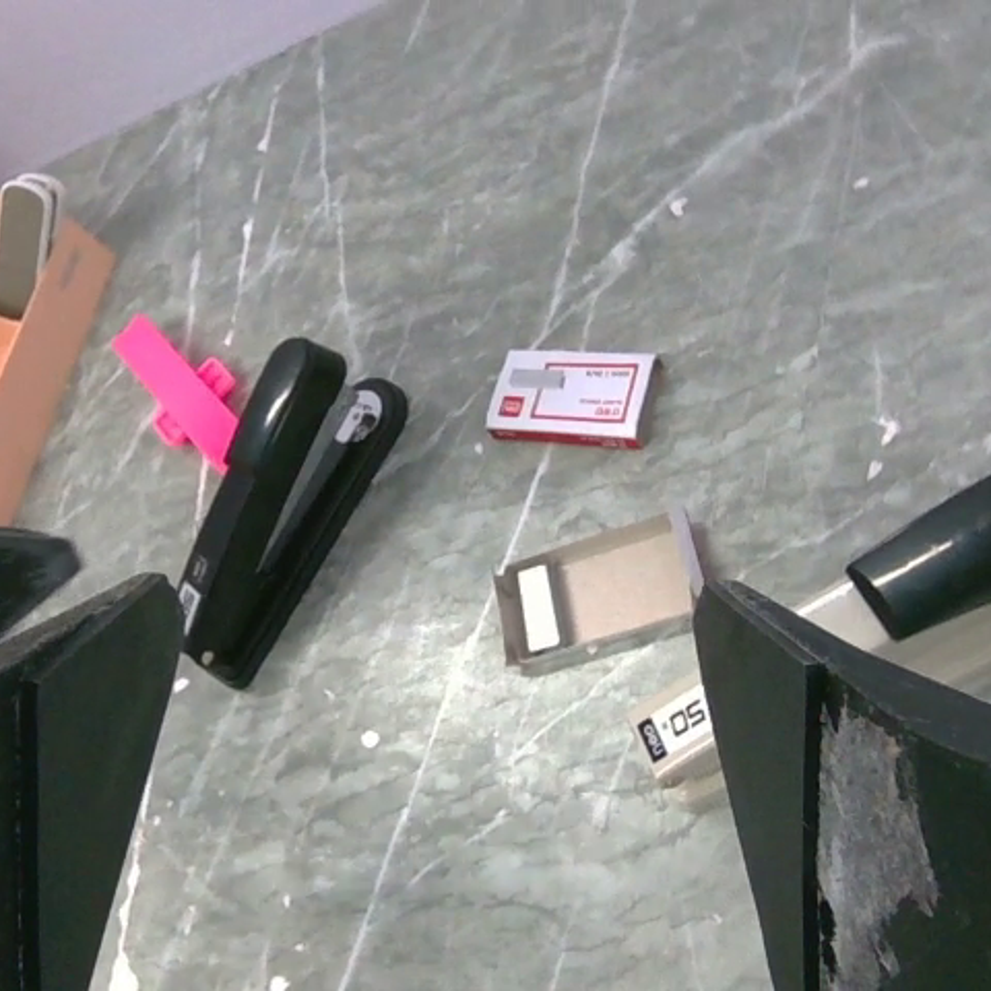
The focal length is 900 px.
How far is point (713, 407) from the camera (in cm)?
35.1
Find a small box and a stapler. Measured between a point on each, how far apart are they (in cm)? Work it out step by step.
Small box: pixel (572, 393), depth ≈ 37.1 cm
Stapler: pixel (316, 432), depth ≈ 39.5 cm
Gap in the image plane ≈ 11.1 cm
Depth gap = 39.5 - 37.1 = 2.4 cm
Distance = √(gap in the image plane² + depth gap²) = √(11.1² + 2.4²) = 11.4 cm
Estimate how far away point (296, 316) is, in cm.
49.2
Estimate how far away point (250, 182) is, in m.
0.57
